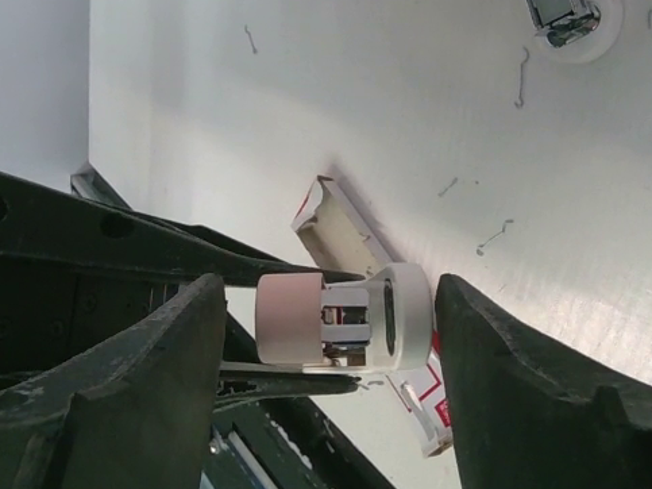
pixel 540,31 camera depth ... 7.2 inches
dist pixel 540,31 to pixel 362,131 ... 4.5 inches
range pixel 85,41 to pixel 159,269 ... 24.1 inches
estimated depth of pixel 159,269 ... 6.8 inches
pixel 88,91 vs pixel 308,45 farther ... pixel 88,91
